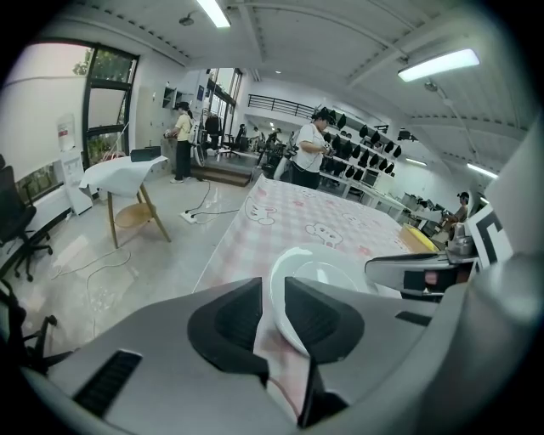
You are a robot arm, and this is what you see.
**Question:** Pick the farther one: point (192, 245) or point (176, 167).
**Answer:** Point (176, 167) is further away.

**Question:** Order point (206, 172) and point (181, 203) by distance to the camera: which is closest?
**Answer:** Point (181, 203) is nearer the lens.

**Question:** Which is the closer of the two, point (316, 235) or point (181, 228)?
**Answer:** Point (316, 235) is closer to the camera.

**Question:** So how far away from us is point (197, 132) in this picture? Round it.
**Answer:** It's about 2.0 m away.

